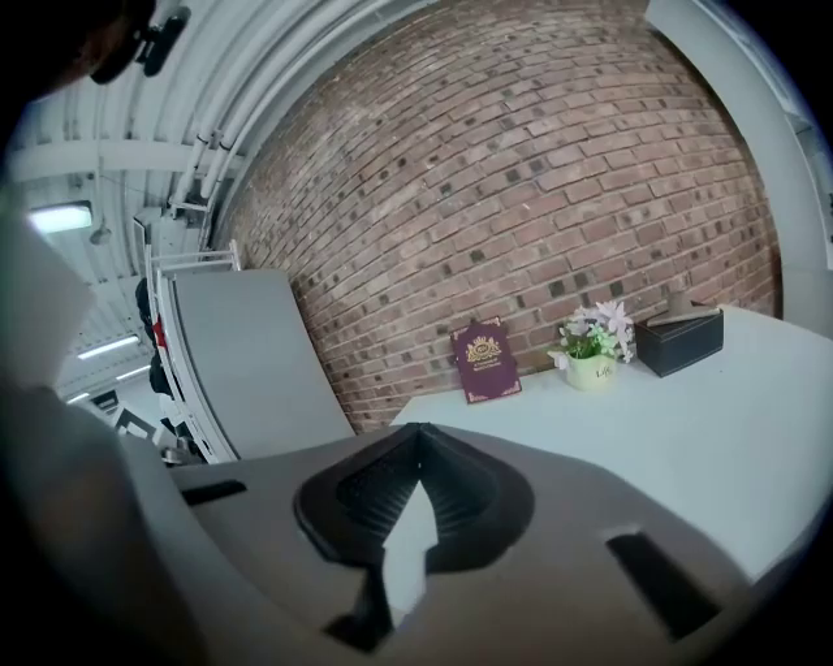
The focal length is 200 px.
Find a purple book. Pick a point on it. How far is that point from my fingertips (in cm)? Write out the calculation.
Where the fingertips would meet: pixel (406, 418), depth ≈ 10.7 cm
Purple book: pixel (487, 366), depth ≈ 52.1 cm
Forward = object depth - fingertip depth = 52.1 - 10.7 = 41.4 cm
Right of the fingertips ≈ 19.9 cm
Down from the fingertips ≈ 5.9 cm
Straight-line distance = sqrt(forward^2 + right^2 + down^2) = sqrt(41.4^2 + 19.9^2 + 5.9^2) = 46.3 cm
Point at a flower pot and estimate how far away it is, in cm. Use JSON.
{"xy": [594, 373], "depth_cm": 34.6}
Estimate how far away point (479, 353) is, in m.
0.540
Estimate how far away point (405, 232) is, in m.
0.625
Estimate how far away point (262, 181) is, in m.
0.884
